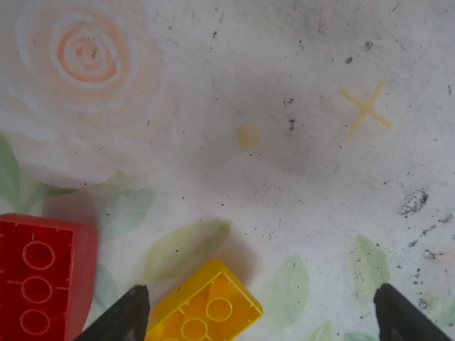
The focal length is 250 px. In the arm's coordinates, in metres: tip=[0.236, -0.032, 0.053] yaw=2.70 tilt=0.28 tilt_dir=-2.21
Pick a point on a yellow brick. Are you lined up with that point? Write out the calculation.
Yellow brick: pixel (202, 325)
Going straight down, the gripper lands at: (260, 242)
Gap right in the image ≈ -0.030 m
Gap up in the image ≈ -0.031 m
Image right, in the arm's axes = (cos(yaw), sin(yaw)) = (cos(2.70), sin(2.70)) = (-0.904, 0.427)
Image up, in the arm's axes = (-sin(yaw), cos(yaw)) = (-0.427, -0.904)
Move = gap right · image right + gap up · image up = -0.030 · (-0.904, 0.427) + (-0.031) · (-0.427, -0.904) = (0.040, 0.015) m
Goal = tip + move = (0.236, -0.032) + (0.040, 0.015) = (0.276, -0.017) m
Length of the move = √(0.040² + 0.015²) = 0.043 m
Lined up (within 0.02 m)? 0.043 ≥ 0.02, so no
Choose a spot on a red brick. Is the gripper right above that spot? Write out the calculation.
Red brick: pixel (43, 283)
Going straight down, the gripper lands at: (260, 242)
Gap right in the image ≈ -0.101 m
Gap up in the image ≈ -0.006 m
Image right, in the arm's axes = (cos(yaw), sin(yaw)) = (cos(2.70), sin(2.70)) = (-0.904, 0.427)
Image up, in the arm's axes = (-sin(yaw), cos(yaw)) = (-0.427, -0.904)
Move = gap right · image right + gap up · image up = -0.101 · (-0.904, 0.427) + (-0.006) · (-0.427, -0.904) = (0.094, -0.038) m
Goal = tip + move = (0.236, -0.032) + (0.094, -0.038) = (0.330, -0.070) m
Length of the move = √(0.094² + (-0.038)²) = 0.101 m
Lined up (within 0.02 m)? 0.101 ≥ 0.02, so no
